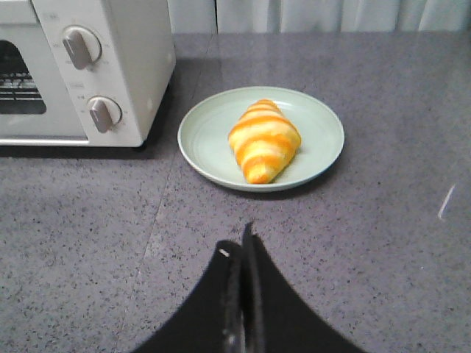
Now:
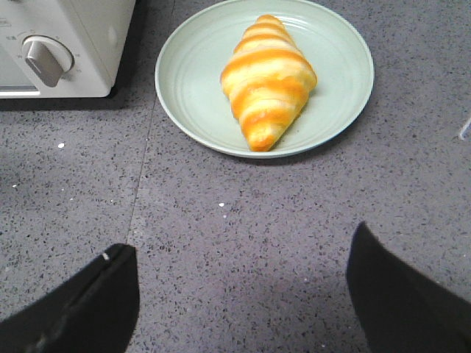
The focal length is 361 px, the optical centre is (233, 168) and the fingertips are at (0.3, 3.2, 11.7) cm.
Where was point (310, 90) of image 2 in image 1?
[296, 147]
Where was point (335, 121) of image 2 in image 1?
[316, 169]
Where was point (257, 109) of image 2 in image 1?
[255, 155]
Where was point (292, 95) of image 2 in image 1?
[282, 147]
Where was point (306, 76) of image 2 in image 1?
[292, 135]
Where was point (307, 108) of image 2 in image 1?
[294, 161]
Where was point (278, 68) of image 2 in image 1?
[271, 128]
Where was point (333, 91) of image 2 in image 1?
[314, 151]
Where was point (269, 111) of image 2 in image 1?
[264, 156]
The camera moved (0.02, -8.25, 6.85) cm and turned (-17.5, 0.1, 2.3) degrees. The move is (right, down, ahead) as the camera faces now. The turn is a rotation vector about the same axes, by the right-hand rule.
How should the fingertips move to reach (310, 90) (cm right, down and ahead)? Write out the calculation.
Match in image 1: (296, 147)
Lens distortion: small
With the camera's turn undone = (296, 147) rotated by (17.5, -0.1, -2.3) degrees = (296, 28)
Shift in y = 28 - 90 = -62 px
Pixels from centre = 28 - 168 = -140 px
Depth = (focal length * move down - pixels from centre * move ahead) / shift = (361 * (-8.25) - (-140) * 6.85) / (-62) = (-2978.25 - (-959)) / (-62) = -2019.25 / (-62) = 32.6 cm
Right of the camera = (x - centre x) * depth / focal length = (310 - 233) * 32.6 / 361 = 7.0 cm
Down from the camera = (y - centre y) * depth / focal length = (90 - 168) * 32.6 / 361 = -7.0 cm
Offset = (right, down, depth) - fingertips = (7.0, -7.0, 32.6) - (0.3, 3.2, 11.7) = (6.7, -10.2, 20.9) cm
Would the fingertips close on that exact spot? no
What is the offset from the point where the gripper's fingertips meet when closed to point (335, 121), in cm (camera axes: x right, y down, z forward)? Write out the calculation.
Match in image 1: (316, 169)
Lens distortion: small
With the camera's turn undone = (316, 169) rotated by (17.5, -0.1, -2.3) degrees = (317, 52)
Shift in y = 52 - 121 = -69 px
Pixels from centre = 52 - 168 = -116 px
Depth = (focal length * move down - pixels from centre * move ahead) / shift = (361 * (-8.25) - (-116) * 6.85) / (-69) = (-2978.25 - (-794.6)) / (-69) = -2183.65 / (-69) = 31.6 cm
Right of the camera = (x - centre x) * depth / focal length = (335 - 233) * 31.6 / 361 = 8.9 cm
Down from the camera = (y - centre y) * depth / focal length = (121 - 168) * 31.6 / 361 = -4.1 cm
Offset = (right, down, depth) - fingertips = (8.9, -4.1, 31.6) - (0.3, 3.2, 11.7) = (8.6, -7.3, 19.9) cm
Would the fingertips close on that exact spot? no
